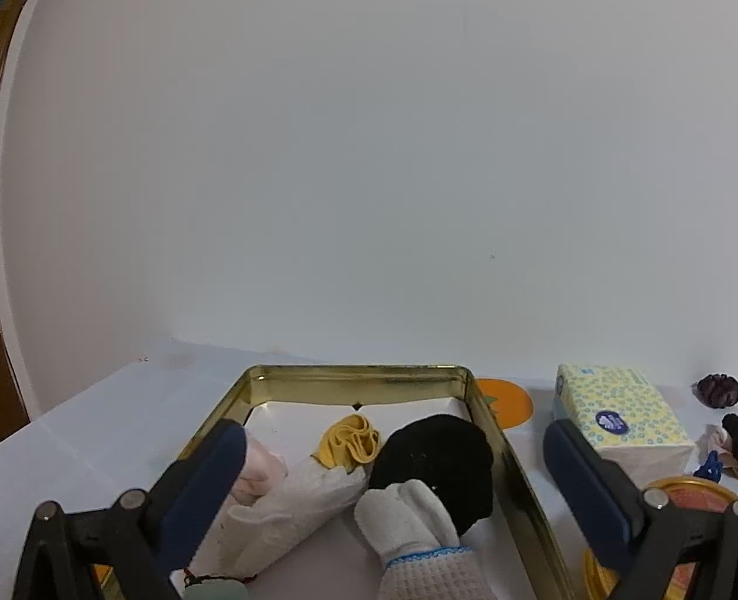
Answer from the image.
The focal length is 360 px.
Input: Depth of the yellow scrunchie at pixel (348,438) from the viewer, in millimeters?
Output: 200 mm
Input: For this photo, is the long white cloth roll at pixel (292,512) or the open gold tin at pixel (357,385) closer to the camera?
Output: the long white cloth roll
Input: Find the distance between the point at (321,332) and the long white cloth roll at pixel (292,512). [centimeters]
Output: 27.4 cm
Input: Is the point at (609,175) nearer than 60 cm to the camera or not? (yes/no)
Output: yes
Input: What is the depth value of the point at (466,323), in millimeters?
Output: 376 mm
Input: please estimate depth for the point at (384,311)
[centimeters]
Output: 39.8 cm
